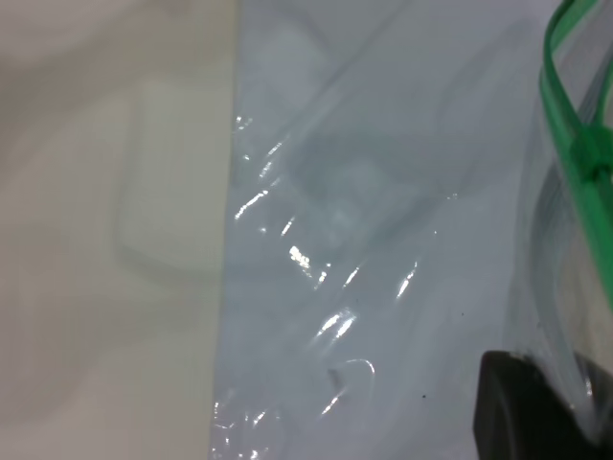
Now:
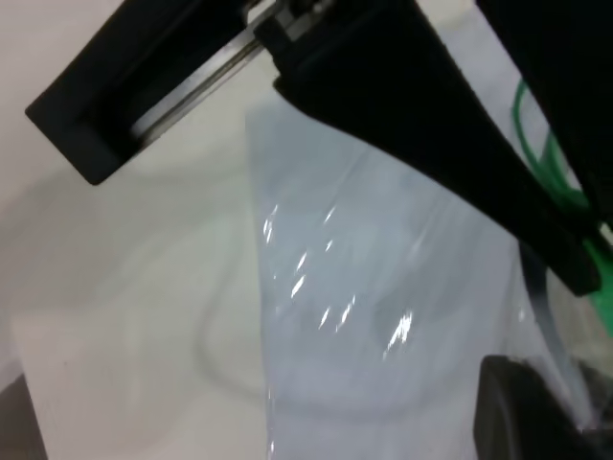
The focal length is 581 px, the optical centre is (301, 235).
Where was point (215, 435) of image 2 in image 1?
[116, 402]
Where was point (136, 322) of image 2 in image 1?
[32, 273]
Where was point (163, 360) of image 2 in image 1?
[61, 317]
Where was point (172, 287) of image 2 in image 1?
[76, 235]
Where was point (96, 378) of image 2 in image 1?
out of view
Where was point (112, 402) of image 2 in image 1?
[0, 364]
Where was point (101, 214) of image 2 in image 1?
out of view
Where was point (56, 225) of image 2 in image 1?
out of view
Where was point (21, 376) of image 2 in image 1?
out of view
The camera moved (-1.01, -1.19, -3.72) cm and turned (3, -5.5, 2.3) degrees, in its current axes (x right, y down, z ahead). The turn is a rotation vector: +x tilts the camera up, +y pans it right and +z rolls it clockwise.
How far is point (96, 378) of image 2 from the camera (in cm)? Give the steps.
Match in image 1: out of view, so can't triangulate
Depth ≈ 36.5 cm
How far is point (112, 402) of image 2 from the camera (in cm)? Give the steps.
Match in image 1: (0, 364)
Lens distortion: small
Corrected for the turn = (0, 364) rotated by (-3, 5.5, -2.3) degrees = (70, 401)
Parallax in x = 70 − 112 = -42 px
Pixels from centre = 70 − 301 = -231 px
Depth = (focal length × move right − pixels from centre × move ahead) / parallax = (581 × (-1.01) − (-231) × (-3.72)) / (-42) = (-586.81 − 859.32) / (-42) = -1446.13 / (-42) = 34.4 cm
